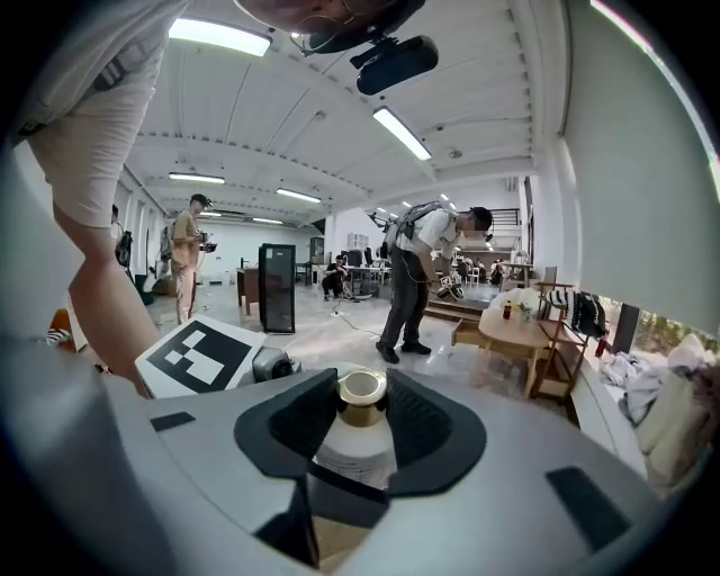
Checking: how far is the spot at pixel (483, 223) from my camera right now?
a) 1.10 m
b) 2.28 m
c) 4.71 m
a) 1.10 m
Checking: how far is the spot at pixel (469, 222) from my camera right now?
a) 1.16 m
b) 4.24 m
c) 0.61 m
d) 2.22 m
a) 1.16 m
Checking: how far is the spot at pixel (271, 191) from my camera right now?
a) 14.24 m
b) 4.19 m
c) 6.30 m
d) 9.47 m
b) 4.19 m
Checking: how far is the spot at pixel (432, 146) from my camera right now?
a) 2.31 m
b) 1.45 m
a) 2.31 m
Checking: how far is the spot at pixel (321, 183) from my camera right now?
a) 1.56 m
b) 6.32 m
c) 2.48 m
d) 3.96 m
d) 3.96 m
Checking: how far is the spot at pixel (513, 296) from my camera right now?
a) 0.51 m
b) 0.25 m
c) 2.17 m
d) 1.05 m
c) 2.17 m
I'd like to know the distance between the spot at pixel (321, 183) and the spot at pixel (469, 222).
a) 4.03 m
b) 2.28 m
a) 4.03 m
How far does the camera sit from the spot at pixel (366, 340)?
a) 1.13 m
b) 0.38 m
c) 1.95 m
d) 0.65 m
c) 1.95 m
